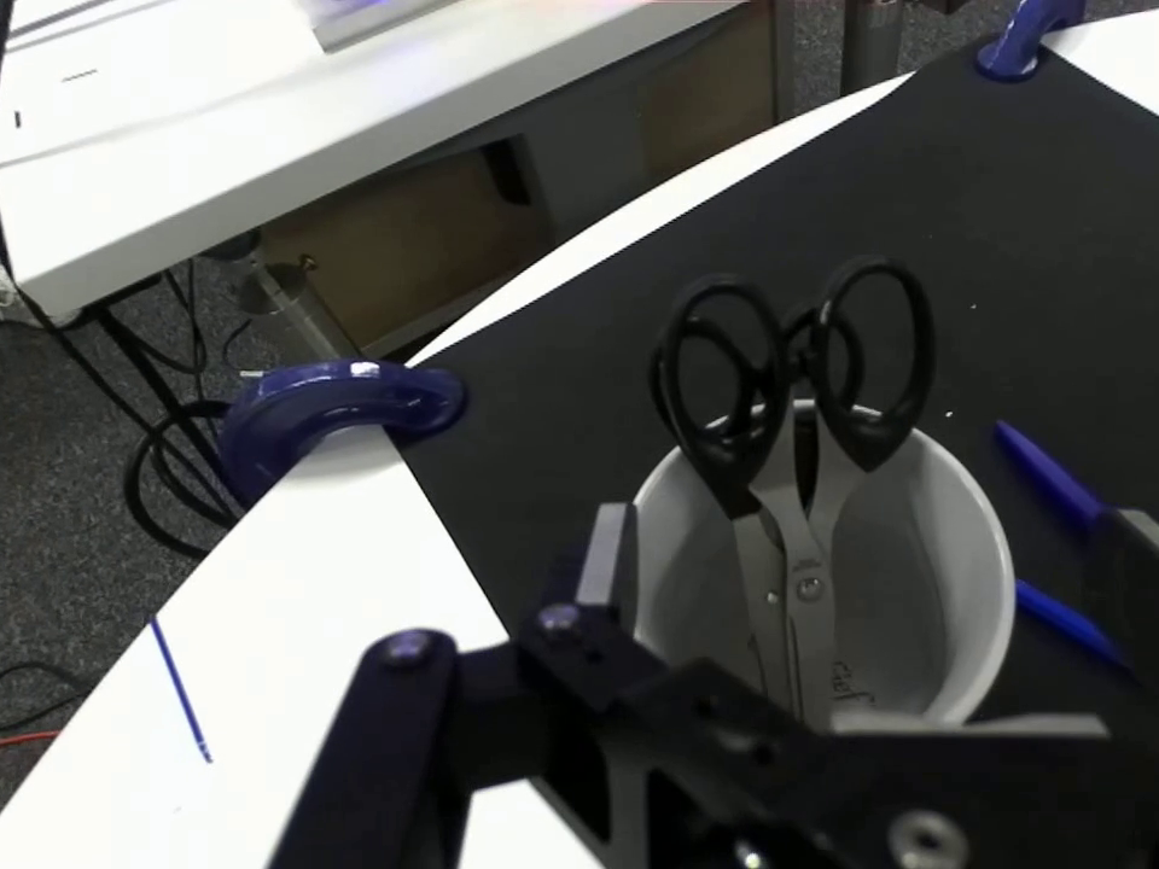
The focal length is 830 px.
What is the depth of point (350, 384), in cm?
32.0
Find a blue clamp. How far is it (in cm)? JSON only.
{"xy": [315, 400], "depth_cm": 32.0}
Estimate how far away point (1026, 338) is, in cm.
33.1
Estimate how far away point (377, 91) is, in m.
0.42
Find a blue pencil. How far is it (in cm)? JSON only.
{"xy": [186, 710], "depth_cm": 28.8}
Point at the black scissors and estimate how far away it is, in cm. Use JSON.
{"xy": [739, 448], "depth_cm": 19.1}
